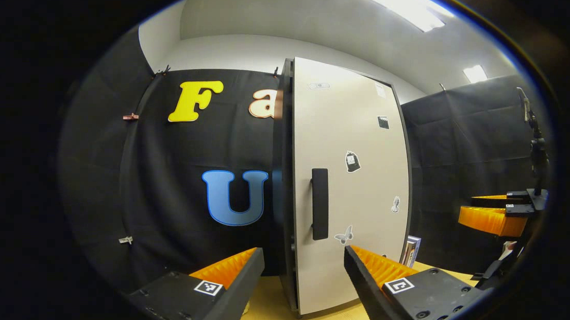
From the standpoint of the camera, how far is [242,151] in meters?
0.795

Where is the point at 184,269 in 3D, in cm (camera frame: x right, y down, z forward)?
(-58.5, 65.6, 58.2)

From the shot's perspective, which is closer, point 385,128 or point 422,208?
point 385,128

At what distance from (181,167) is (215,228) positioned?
1.230 feet

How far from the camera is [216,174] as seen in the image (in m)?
0.742

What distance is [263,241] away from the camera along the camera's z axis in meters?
0.727

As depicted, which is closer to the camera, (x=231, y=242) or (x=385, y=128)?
(x=385, y=128)

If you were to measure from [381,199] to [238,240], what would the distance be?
2.234 ft

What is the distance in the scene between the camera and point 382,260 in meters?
0.086

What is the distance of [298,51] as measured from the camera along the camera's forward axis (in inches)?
42.08

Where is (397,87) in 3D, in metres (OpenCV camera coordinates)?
(1.461, -1.155, 1.632)

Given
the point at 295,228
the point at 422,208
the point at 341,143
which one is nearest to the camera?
the point at 295,228

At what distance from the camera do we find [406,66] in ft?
4.826

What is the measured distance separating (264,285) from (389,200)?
0.724 m

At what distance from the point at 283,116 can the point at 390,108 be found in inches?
13.24

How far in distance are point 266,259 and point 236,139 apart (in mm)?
715

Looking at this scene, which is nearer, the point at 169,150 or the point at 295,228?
the point at 295,228

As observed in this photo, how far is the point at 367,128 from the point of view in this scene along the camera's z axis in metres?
0.372

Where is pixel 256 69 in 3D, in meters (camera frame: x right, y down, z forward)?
(-0.200, -0.685, 0.930)

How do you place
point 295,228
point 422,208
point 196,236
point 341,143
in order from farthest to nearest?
point 422,208 > point 196,236 > point 341,143 > point 295,228

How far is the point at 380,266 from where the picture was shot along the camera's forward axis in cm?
7.9

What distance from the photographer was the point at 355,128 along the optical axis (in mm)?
362

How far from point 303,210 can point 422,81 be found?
116.33 inches
